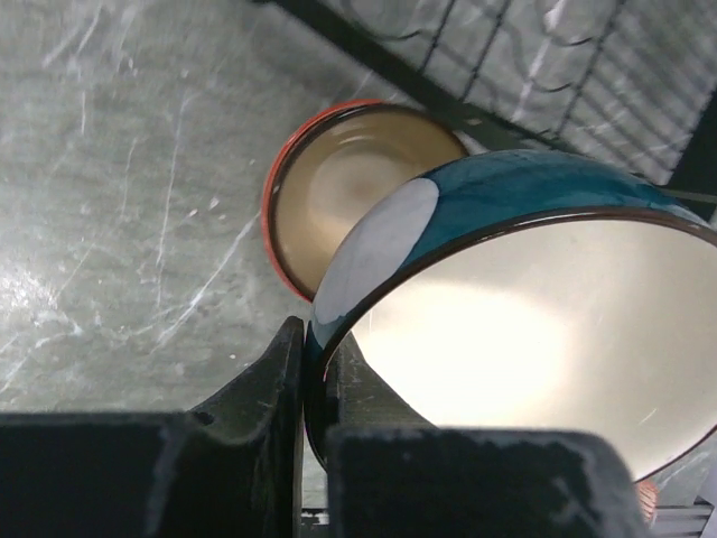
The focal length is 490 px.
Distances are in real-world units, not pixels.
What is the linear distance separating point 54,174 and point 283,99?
0.131 metres

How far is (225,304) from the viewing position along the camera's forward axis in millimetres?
305

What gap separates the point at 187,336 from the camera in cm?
29.9

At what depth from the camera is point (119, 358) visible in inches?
11.16

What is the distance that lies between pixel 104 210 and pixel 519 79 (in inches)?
11.64

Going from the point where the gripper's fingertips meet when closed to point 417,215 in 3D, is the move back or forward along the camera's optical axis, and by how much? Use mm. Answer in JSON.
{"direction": "back", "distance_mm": 46}

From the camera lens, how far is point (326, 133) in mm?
223

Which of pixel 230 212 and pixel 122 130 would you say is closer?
pixel 122 130

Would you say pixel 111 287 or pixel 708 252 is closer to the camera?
pixel 708 252

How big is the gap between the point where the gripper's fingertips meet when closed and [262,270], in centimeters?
16.9

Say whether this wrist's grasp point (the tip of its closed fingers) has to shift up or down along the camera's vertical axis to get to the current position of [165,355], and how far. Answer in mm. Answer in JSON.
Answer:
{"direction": "down", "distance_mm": 36}

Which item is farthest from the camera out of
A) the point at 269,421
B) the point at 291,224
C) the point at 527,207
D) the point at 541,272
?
the point at 291,224

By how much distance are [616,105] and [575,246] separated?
34.2 centimetres

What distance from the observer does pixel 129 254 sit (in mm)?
270

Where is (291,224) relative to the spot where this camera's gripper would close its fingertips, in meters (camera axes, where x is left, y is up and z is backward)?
(0.022, 0.040, -0.092)

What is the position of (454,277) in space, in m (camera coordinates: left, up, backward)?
(-0.029, -0.003, -0.148)

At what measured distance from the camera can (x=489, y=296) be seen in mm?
154

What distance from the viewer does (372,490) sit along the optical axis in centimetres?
3.1

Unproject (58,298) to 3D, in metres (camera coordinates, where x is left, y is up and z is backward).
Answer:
(0.165, -0.016, -0.259)

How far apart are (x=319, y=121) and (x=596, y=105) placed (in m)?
0.287

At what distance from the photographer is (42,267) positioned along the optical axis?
0.251 meters

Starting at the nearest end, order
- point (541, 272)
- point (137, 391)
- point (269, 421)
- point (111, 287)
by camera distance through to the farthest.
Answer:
point (269, 421) → point (541, 272) → point (111, 287) → point (137, 391)

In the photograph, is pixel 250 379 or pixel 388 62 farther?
pixel 388 62

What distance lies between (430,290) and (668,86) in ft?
1.368

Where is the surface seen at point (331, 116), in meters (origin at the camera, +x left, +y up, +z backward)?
(0.013, 0.070, -0.222)

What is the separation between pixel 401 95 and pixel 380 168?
0.090 m

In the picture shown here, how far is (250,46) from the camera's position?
0.268m
